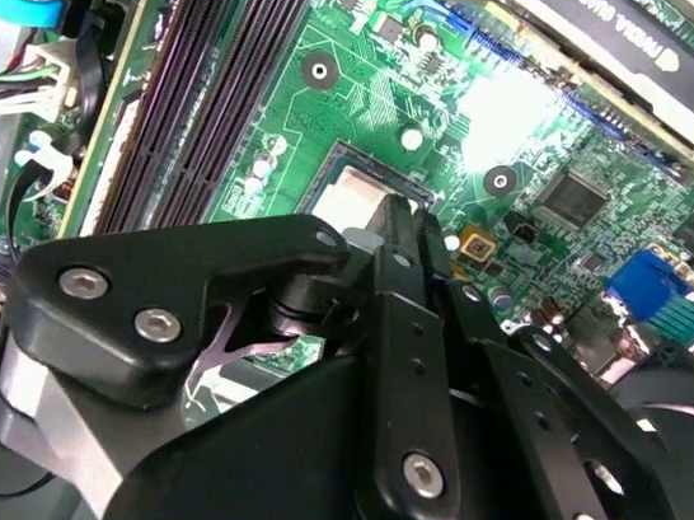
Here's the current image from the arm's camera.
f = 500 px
Less than 100 mm from the camera: is that where the spot at pixel (613, 242) is? Answer yes or no. no
Less than 70 mm from the camera: is that where the spot at pixel (431, 148) is? Answer yes or no. no
Less than 71 mm from the camera: is that where the spot at pixel (440, 251) is? Answer yes or no. no
Less than 32 mm from the camera: is that where the spot at pixel (83, 257) is? Answer yes or no. no
